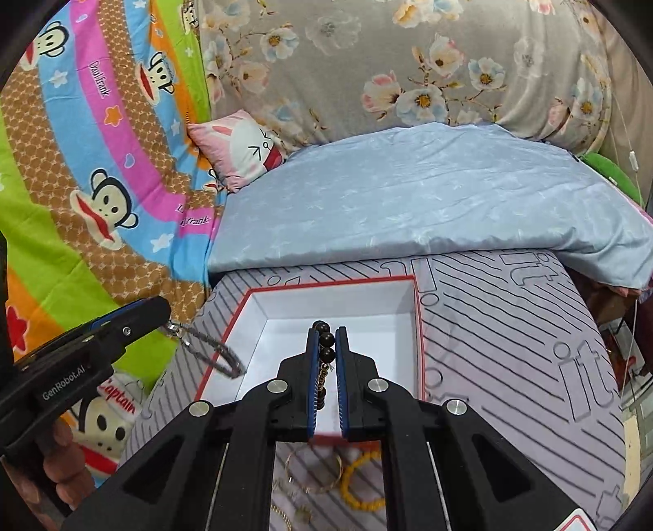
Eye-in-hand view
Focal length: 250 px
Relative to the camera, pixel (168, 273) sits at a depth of 48.7 centimetres.
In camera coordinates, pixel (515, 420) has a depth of 17.0 centimetres.
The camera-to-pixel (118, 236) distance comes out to 41.9 centimetres.
